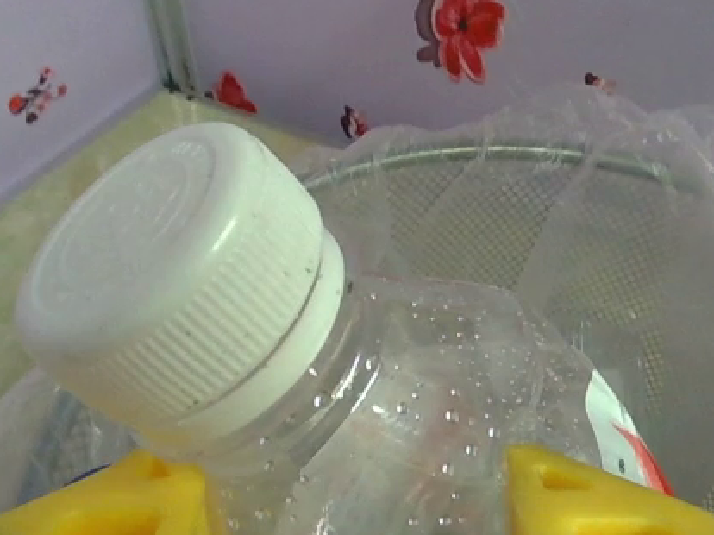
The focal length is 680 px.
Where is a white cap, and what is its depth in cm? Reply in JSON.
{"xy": [178, 304], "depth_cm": 6.5}
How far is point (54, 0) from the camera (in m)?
0.671
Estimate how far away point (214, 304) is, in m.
0.066
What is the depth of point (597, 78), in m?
0.590
